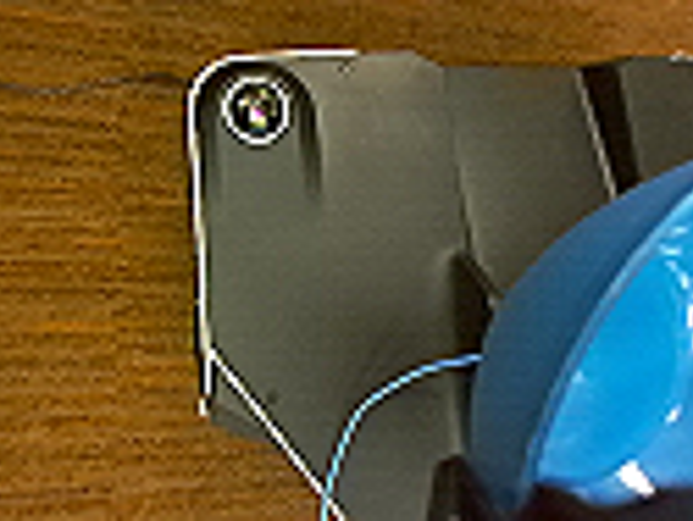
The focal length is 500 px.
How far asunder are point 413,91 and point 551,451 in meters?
0.376

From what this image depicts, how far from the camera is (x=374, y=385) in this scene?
0.409 m

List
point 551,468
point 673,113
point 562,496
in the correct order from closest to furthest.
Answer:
point 562,496 → point 551,468 → point 673,113

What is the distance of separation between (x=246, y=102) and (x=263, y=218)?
0.332ft

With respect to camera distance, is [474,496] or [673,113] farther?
[673,113]

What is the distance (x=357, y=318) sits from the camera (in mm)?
417

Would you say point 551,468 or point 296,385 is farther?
point 296,385

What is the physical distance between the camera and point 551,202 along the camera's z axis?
0.508m

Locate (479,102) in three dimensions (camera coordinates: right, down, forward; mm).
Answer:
(142, -169, 527)

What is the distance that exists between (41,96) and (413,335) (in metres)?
0.452

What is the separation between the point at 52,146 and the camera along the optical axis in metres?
0.561

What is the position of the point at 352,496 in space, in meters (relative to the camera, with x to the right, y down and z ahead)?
(0.005, 0.186, 0.397)

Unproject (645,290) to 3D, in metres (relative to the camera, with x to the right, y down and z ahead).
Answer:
(0.098, 0.010, 0.158)

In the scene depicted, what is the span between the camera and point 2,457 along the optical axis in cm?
64.4

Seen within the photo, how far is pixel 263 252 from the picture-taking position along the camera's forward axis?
422 millimetres

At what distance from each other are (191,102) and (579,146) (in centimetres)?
39.5

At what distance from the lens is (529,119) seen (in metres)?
0.531

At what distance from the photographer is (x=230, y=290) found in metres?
0.413

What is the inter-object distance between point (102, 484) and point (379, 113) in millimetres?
551

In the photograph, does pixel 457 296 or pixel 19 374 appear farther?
pixel 19 374

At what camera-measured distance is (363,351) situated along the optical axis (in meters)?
0.412

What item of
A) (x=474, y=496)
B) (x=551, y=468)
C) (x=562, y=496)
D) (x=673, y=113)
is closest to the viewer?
(x=562, y=496)

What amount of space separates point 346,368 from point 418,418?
72 mm
